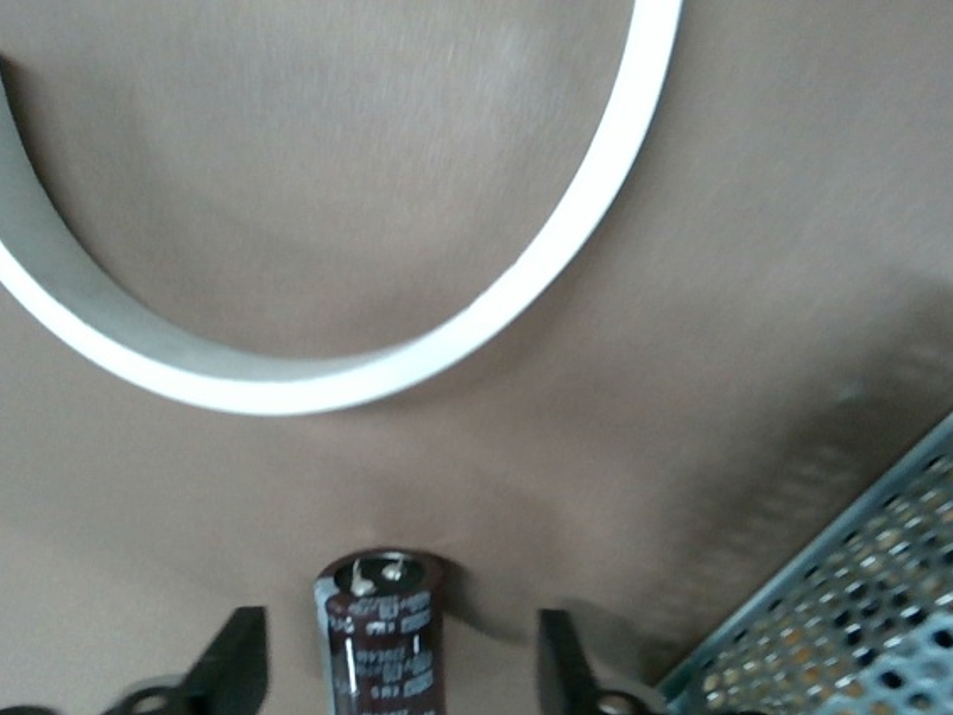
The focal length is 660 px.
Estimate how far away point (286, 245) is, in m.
0.153
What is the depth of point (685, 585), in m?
0.153
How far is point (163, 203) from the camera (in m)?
0.157
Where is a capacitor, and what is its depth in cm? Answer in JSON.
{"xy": [377, 595], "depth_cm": 14.8}
